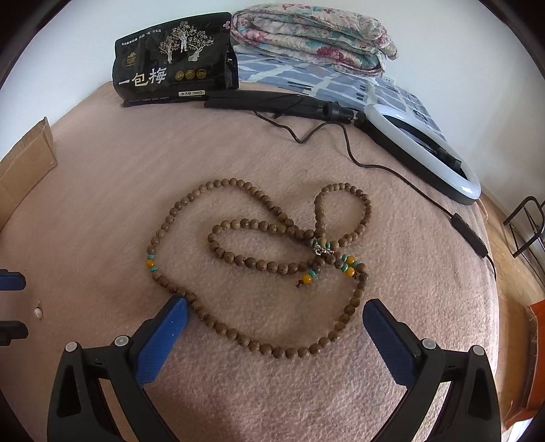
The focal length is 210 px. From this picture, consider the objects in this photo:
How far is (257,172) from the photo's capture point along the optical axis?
0.176 m

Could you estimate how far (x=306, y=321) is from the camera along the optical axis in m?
0.110

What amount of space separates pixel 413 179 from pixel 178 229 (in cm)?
25.9

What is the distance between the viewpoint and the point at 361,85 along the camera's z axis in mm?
555

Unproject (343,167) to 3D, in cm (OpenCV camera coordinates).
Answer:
(7.0, -7.0, 19.7)

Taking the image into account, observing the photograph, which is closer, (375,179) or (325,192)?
(325,192)

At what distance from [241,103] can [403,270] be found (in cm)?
26.8

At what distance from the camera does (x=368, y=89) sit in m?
0.527

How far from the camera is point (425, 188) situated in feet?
0.677

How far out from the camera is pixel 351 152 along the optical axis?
0.219 meters

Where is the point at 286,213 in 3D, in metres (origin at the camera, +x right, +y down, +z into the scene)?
(0.009, -0.017, 0.153)

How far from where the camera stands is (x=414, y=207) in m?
0.181

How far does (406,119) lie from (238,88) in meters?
0.345

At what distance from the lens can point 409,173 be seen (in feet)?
0.710

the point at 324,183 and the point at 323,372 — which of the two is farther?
the point at 324,183

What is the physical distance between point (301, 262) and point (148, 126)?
26.1 cm
